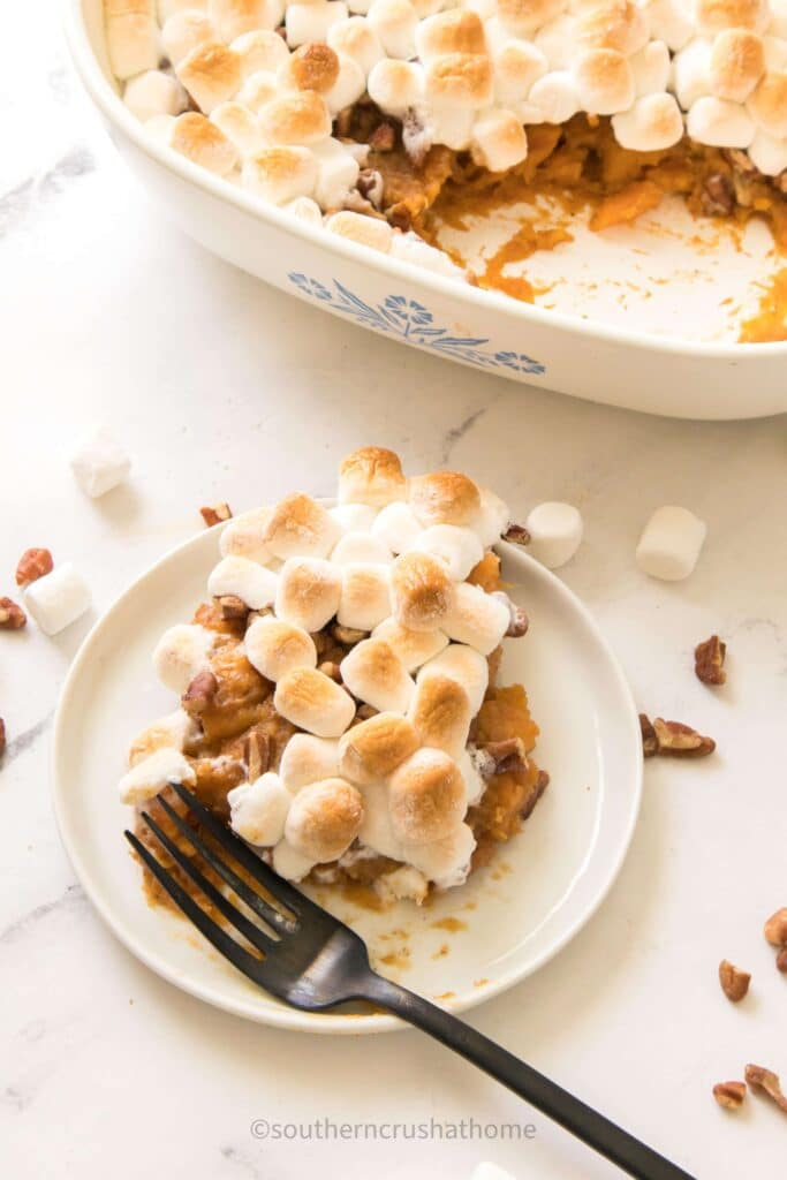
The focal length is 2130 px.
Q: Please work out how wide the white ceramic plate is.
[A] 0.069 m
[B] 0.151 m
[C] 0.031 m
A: B
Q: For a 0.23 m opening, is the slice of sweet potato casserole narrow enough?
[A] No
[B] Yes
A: B
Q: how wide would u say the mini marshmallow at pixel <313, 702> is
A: 0.015 m
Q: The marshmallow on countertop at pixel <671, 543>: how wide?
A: 0.018 m
